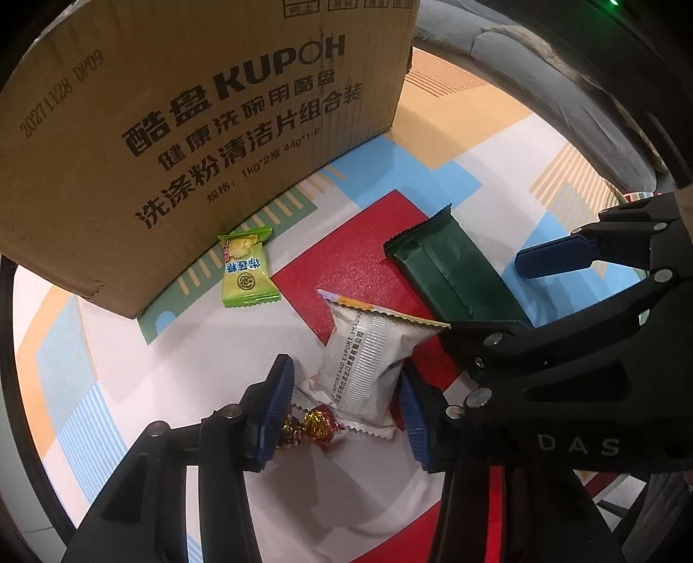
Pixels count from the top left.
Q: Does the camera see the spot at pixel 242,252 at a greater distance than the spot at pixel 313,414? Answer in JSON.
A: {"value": true}
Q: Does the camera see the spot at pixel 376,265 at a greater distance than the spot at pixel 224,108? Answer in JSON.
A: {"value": true}
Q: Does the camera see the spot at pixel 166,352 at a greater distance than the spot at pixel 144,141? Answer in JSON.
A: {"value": true}
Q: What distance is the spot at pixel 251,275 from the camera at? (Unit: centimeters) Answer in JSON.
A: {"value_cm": 13.0}
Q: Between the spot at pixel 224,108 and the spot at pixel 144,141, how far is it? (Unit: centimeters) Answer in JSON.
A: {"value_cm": 3.4}
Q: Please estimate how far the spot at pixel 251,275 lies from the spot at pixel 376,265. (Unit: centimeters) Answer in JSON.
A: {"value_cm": 6.6}
